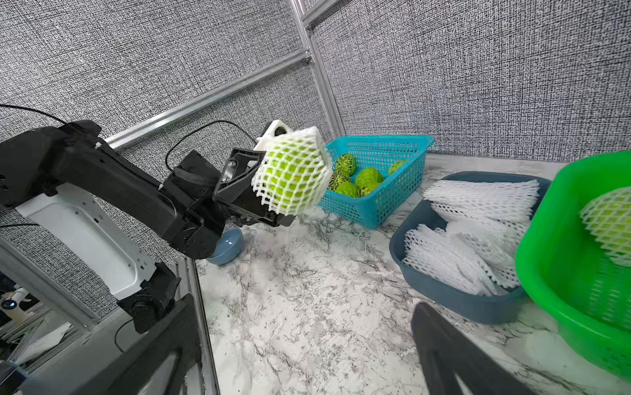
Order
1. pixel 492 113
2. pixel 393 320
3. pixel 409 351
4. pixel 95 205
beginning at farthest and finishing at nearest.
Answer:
pixel 492 113, pixel 95 205, pixel 393 320, pixel 409 351

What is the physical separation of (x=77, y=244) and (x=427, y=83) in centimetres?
80.1

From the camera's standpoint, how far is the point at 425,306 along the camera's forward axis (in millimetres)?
88

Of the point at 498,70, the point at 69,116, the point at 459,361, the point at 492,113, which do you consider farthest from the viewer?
the point at 69,116

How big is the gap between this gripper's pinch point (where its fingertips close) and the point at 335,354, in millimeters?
293

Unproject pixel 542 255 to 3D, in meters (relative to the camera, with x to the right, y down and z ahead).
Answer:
(0.247, 0.063, 0.232)

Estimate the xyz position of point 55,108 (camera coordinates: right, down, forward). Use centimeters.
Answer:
(-64.8, -19.8, 56.5)

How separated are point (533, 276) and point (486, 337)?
0.111 m

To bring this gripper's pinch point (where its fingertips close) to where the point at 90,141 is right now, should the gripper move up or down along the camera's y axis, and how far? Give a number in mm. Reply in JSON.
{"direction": "up", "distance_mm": 117}

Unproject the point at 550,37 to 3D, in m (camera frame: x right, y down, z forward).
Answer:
(0.422, -0.248, 0.381)

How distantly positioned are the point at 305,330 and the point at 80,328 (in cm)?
75.5

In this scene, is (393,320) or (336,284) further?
(336,284)

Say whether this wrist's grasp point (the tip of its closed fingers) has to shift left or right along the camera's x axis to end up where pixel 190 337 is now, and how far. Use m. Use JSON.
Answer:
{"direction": "left", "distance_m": 0.050}

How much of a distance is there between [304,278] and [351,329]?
0.499 ft

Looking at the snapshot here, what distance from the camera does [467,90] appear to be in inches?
20.64

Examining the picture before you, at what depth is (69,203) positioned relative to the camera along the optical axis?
1.050ft

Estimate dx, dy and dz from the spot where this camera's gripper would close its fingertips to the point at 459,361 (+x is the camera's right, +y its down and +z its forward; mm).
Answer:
(46, -2, -27)

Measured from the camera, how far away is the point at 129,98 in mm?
636

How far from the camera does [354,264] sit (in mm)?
449

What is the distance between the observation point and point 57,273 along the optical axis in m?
0.629

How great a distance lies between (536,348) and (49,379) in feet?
3.224

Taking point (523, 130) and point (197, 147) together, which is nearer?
point (523, 130)

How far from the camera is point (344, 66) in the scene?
0.801 meters

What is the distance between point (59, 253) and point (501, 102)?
3.898 feet

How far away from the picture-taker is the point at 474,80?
50.2 cm

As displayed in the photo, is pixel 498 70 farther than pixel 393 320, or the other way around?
pixel 498 70

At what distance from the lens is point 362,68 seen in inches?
29.16
